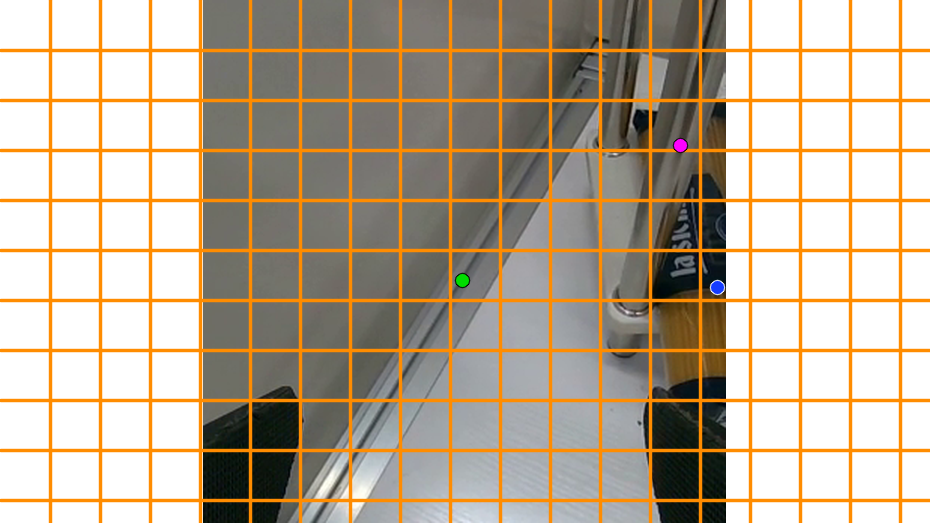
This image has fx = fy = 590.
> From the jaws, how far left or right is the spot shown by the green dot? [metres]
0.023 m left.
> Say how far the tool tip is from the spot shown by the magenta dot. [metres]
Roughly 0.200 m.
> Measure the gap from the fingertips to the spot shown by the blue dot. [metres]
Roughly 0.290 m.
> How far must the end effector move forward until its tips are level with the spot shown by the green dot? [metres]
Roughly 0.289 m.
